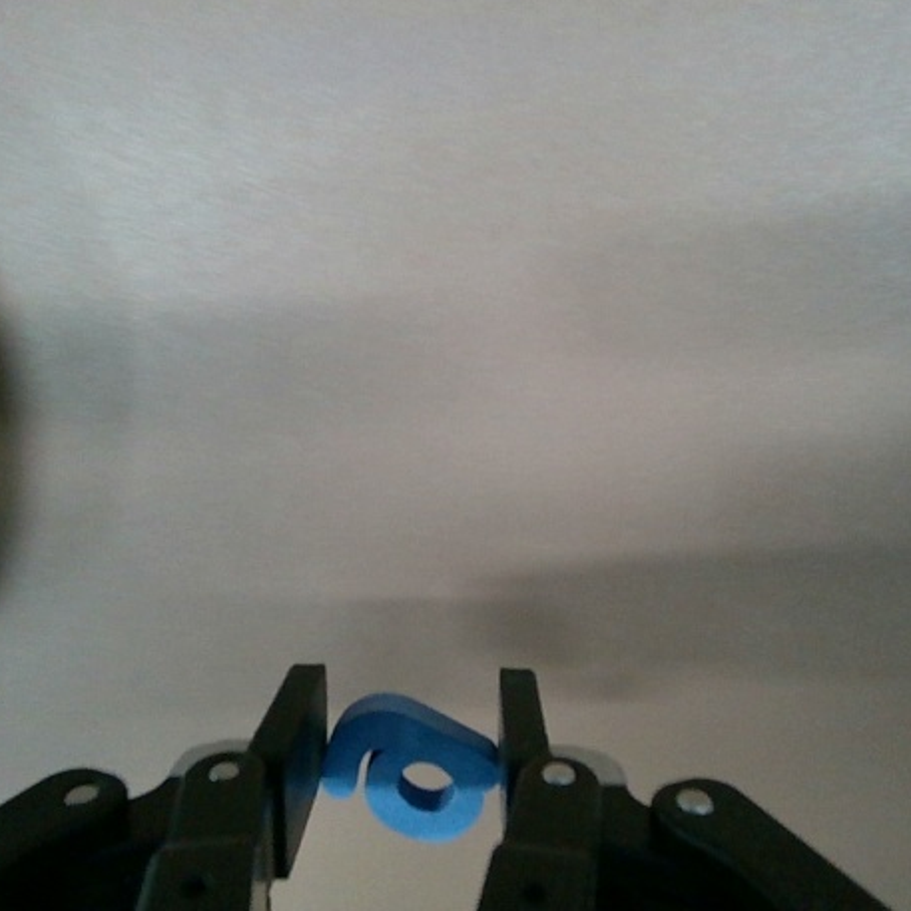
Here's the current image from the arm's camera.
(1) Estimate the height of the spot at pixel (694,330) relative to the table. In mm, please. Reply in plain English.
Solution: Relative to the table, the height of the spot at pixel (694,330) is 0 mm.
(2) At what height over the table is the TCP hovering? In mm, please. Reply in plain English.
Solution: The tool tip's height over the table is 48 mm.
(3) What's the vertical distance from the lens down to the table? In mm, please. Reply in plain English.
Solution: The lens's height over the table is 187 mm.
